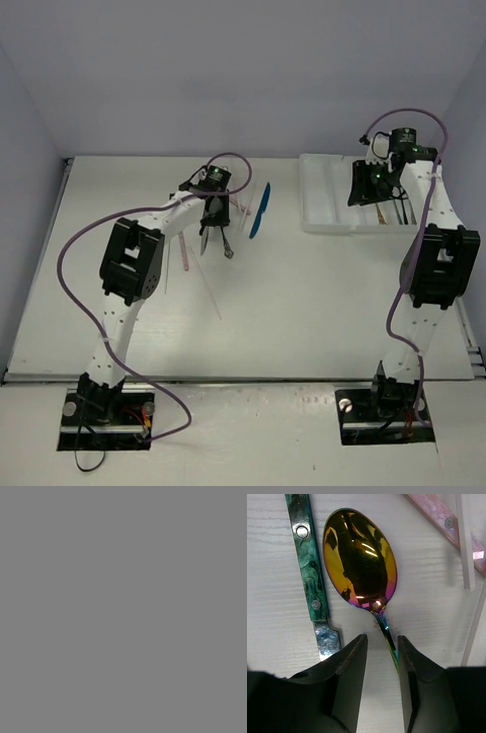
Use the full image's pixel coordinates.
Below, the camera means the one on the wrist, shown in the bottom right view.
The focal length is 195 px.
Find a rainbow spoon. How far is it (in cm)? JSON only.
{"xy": [360, 559], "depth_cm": 11.1}
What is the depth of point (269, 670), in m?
0.150
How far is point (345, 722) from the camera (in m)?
0.083
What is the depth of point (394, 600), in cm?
14.2
